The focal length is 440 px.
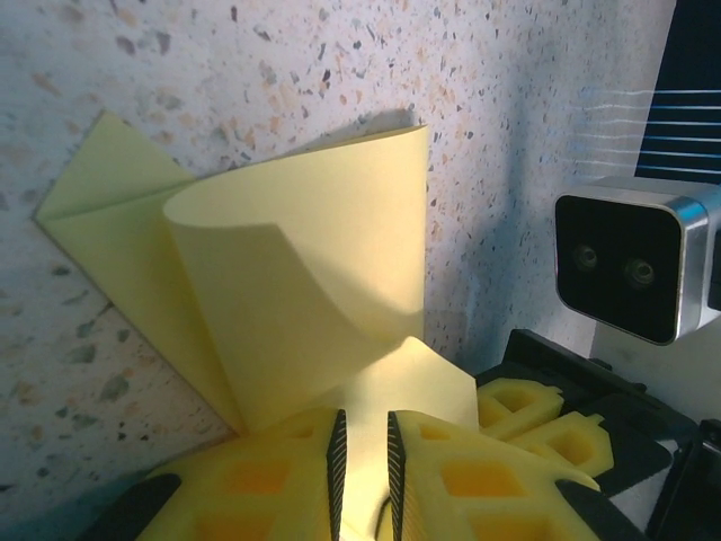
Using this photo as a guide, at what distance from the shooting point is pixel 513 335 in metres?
0.174

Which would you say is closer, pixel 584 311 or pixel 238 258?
pixel 238 258

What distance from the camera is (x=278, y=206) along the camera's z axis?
0.071m

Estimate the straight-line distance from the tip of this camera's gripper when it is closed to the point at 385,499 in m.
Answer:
0.034

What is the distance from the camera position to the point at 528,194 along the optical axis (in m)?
0.188

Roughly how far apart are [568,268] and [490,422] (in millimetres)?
58

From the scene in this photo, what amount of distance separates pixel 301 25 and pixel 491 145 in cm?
9.1

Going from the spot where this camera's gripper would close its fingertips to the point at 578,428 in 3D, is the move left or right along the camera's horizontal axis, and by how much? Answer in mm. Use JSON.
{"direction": "right", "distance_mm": 57}

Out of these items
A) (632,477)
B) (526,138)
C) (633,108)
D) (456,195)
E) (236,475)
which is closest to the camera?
(236,475)

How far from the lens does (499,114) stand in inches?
5.67

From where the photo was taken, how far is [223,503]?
5.7 cm

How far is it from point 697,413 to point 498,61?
0.126m

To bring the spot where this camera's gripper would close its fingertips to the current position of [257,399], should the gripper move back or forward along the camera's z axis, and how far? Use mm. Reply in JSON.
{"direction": "back", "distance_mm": 17}

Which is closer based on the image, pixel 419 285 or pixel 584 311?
pixel 419 285

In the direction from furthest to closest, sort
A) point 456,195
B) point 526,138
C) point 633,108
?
point 633,108 > point 526,138 > point 456,195

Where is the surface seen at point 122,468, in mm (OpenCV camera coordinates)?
(-34, 28, 62)

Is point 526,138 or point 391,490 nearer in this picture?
point 391,490

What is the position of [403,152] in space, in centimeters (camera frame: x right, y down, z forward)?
(0.9, -2.5, 9.5)

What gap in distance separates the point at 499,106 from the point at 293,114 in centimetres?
9.3

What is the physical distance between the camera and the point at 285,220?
0.239ft

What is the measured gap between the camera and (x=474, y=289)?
0.526 ft

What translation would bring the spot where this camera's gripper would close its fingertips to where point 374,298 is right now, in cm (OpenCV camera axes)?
(0.2, -2.8, 0.3)

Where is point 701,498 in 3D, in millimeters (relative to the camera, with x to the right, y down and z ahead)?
(95, 64, 121)

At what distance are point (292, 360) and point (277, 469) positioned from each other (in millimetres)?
19

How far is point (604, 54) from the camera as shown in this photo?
0.247m

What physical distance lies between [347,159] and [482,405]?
0.296ft

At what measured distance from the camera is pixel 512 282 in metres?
0.197
